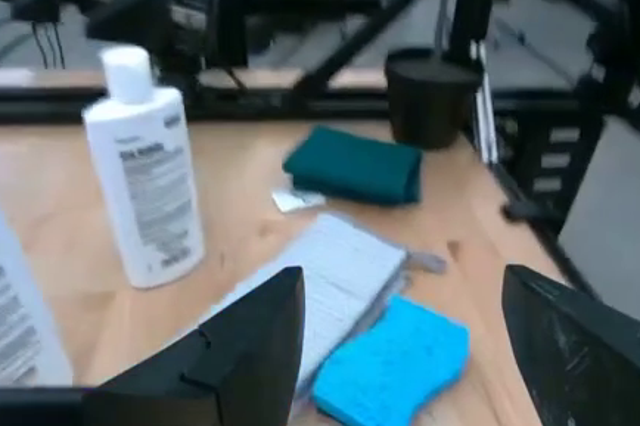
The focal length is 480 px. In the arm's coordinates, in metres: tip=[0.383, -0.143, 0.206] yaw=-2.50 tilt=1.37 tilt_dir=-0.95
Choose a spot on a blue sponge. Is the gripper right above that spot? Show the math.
Blue sponge: at (388, 369)
Going straight down, the gripper lands: below the image
Gap right in the image ~ 0.027 m
Gap up in the image ~ 0.123 m
Image right, in the arm's axes = (cos(yaw), sin(yaw)) = (cos(-2.50), sin(-2.50)) = (-0.801, -0.598)
Image up, in the arm's axes = (-sin(yaw), cos(yaw)) = (0.598, -0.801)
Move = gap right * image right + gap up * image up = 0.027 * (-0.801, -0.598) + 0.123 * (0.598, -0.801) = (0.052, -0.115) m
Target = tip + move = (0.383, -0.143) + (0.052, -0.115) = (0.435, -0.258) m
Length of the move = sqrt(0.052**2 + (-0.115)**2) = 0.126 m
Lined up (within 0.02 m)? 0.126 >= 0.02, so no
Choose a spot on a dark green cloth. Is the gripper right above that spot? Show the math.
Dark green cloth: at (356, 162)
Going straight down, the gripper lands: below the image
Gap right in the image ~ 0.004 m
Gap up in the image ~ 0.359 m
Image right, in the arm's axes = (cos(yaw), sin(yaw)) = (cos(-2.50), sin(-2.50)) = (-0.801, -0.598)
Image up, in the arm's axes = (-sin(yaw), cos(yaw)) = (0.598, -0.801)
Move = gap right * image right + gap up * image up = 0.004 * (-0.801, -0.598) + 0.359 * (0.598, -0.801) = (0.211, -0.290) m
Target = tip + move = (0.383, -0.143) + (0.211, -0.290) = (0.594, -0.433) m
Length of the move = sqrt(0.211**2 + (-0.290)**2) = 0.359 m
Lined up (within 0.02 m)? 0.359 >= 0.02, so no
